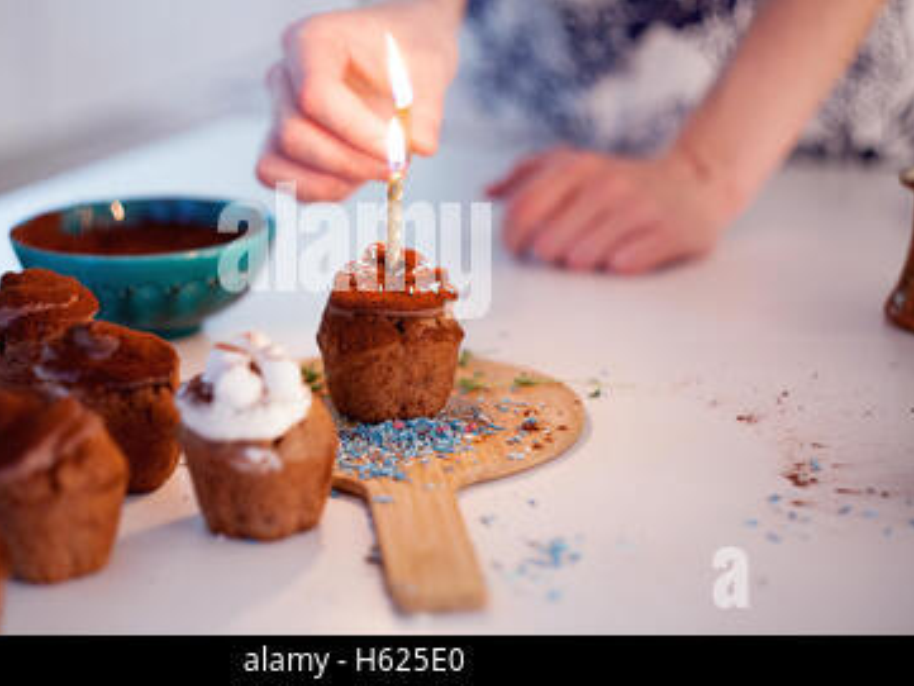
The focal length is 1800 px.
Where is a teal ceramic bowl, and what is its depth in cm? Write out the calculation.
Pixel: (158, 274)
Opposite edges: (18, 259), (262, 261)
Span in pixels = √((262 − 18)² + (261 − 259)²) = 244 px
True span ≈ 11.6 cm
Distance from the camera = focal length × true span ÷ span in pixels = 1800 × 11.6 ÷ 244 = 85.6 cm
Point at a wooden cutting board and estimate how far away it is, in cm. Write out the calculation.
Pixel: (439, 479)
Opposite edges: (386, 578), (532, 370)
Span in pixels = √((532 − 386)² + (578 − 370)²) = 254 px
True span ≈ 10.4 cm
Distance from the camera = focal length × true span ÷ span in pixels = 1800 × 10.4 ÷ 254 = 73.7 cm
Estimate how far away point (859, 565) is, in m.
0.684
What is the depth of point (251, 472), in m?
0.694
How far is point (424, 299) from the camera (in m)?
0.799
